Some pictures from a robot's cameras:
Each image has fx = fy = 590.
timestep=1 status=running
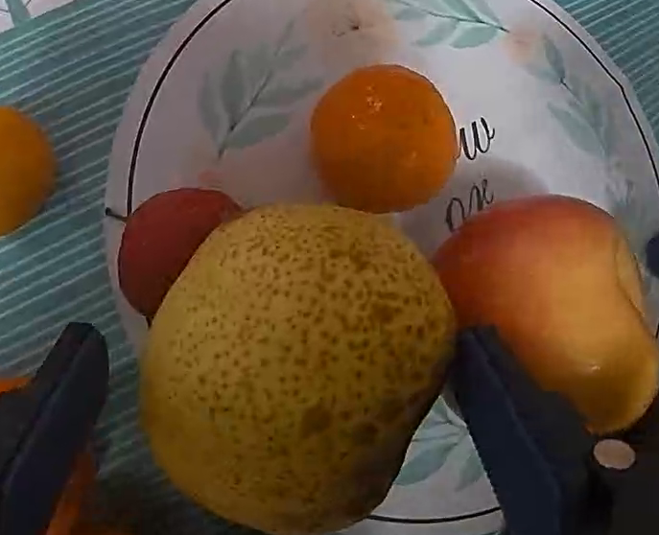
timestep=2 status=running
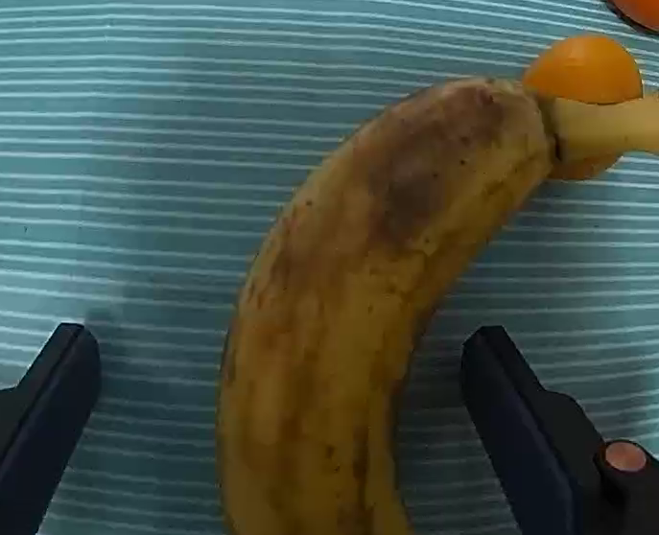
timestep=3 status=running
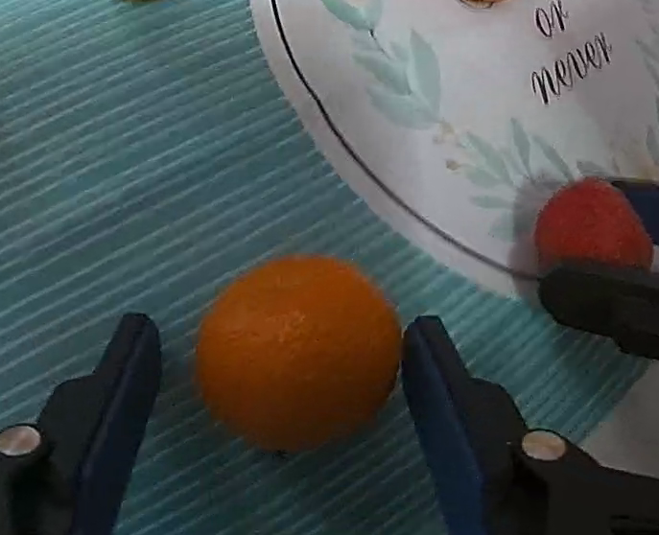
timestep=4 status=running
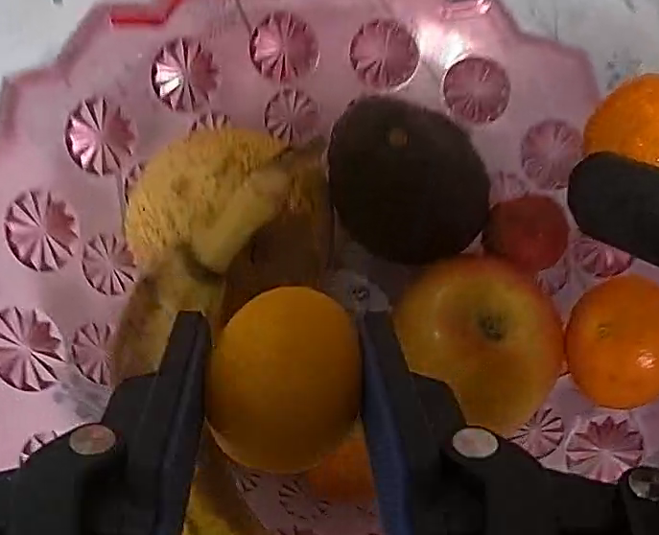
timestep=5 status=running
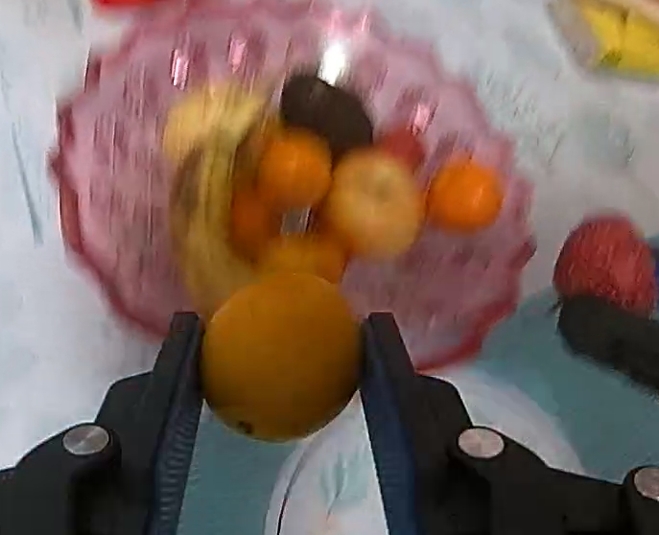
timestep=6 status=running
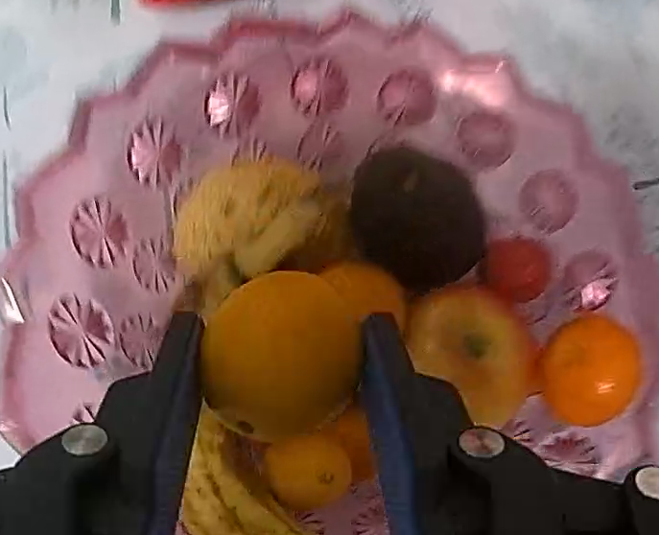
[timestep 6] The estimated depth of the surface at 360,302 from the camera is 21 cm.
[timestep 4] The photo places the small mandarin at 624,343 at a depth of 17 cm.
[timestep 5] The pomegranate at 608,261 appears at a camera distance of 15 cm.
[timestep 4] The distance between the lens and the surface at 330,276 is 24 cm.
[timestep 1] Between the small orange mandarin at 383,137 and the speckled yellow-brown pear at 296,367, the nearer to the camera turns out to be the speckled yellow-brown pear.
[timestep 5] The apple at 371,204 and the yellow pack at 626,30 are 40 cm apart.
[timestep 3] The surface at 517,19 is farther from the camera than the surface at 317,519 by 5 cm.
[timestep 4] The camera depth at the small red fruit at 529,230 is 21 cm.
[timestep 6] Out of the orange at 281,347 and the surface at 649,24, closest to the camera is the orange at 281,347.
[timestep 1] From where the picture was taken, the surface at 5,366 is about 14 cm away.
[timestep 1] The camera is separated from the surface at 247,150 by 17 cm.
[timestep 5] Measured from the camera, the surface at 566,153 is 48 cm away.
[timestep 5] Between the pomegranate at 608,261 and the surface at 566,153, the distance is 37 cm.
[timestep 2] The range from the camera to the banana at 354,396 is 10 cm.
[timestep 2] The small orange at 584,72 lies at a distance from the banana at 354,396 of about 9 cm.
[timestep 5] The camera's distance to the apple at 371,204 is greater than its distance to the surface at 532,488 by 25 cm.
